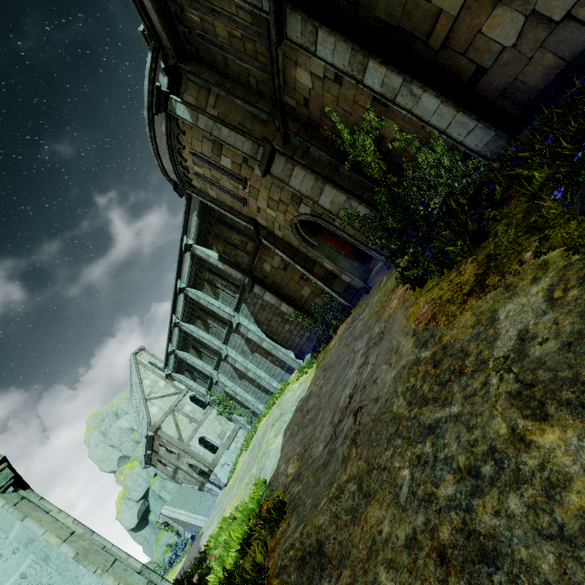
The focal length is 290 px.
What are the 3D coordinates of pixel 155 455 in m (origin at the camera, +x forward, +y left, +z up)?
(26.84, 12.54, -14.97)

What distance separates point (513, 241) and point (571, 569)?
306cm

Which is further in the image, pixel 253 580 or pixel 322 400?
pixel 322 400

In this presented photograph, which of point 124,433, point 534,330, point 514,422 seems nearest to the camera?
point 514,422

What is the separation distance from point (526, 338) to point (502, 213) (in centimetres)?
247

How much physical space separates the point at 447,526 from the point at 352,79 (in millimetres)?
7214

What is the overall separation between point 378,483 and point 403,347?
7.05 ft

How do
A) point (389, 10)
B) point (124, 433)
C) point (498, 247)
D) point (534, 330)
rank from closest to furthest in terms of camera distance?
point (534, 330), point (498, 247), point (389, 10), point (124, 433)

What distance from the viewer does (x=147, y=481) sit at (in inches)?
1308

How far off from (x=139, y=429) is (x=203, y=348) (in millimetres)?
14282

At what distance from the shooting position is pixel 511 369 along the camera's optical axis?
2.44 meters

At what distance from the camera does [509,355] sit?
2.54 metres

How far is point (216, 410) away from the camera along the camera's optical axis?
26.3 metres

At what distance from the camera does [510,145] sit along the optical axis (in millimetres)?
5238

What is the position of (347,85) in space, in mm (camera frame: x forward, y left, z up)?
(6930, -1310, 4905)

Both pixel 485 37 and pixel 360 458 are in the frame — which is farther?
pixel 485 37

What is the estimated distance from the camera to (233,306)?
19.0 meters

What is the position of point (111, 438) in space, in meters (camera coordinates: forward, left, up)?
(36.28, 22.51, -18.08)

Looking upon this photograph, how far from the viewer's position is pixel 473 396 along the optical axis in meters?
2.68

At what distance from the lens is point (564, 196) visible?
280cm

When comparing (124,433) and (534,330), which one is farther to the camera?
(124,433)

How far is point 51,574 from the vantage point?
4.83 metres

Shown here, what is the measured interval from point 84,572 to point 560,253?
26.3 ft
